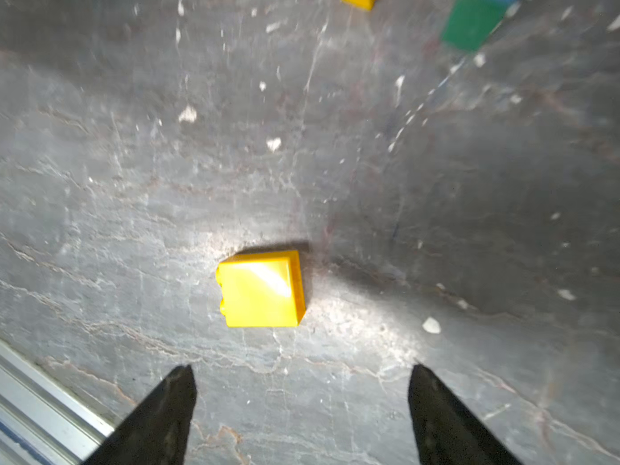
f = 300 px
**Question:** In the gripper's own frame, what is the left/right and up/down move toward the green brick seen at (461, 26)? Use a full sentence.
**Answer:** To line the gripper up with the green brick seen at (461, 26), it should move 6.0 centimetres right and 9.5 centimetres up.

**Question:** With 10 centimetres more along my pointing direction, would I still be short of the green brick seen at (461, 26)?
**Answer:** no

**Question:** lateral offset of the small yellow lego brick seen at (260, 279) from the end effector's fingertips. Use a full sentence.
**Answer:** Relative to the jaws, the side-to-side position of the small yellow lego brick seen at (260, 279) is 2.3 centimetres left.

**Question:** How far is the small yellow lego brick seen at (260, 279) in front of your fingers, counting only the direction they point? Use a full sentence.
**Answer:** The fingertips would draw level with the small yellow lego brick seen at (260, 279) after a forward move of 5.2 centimetres.

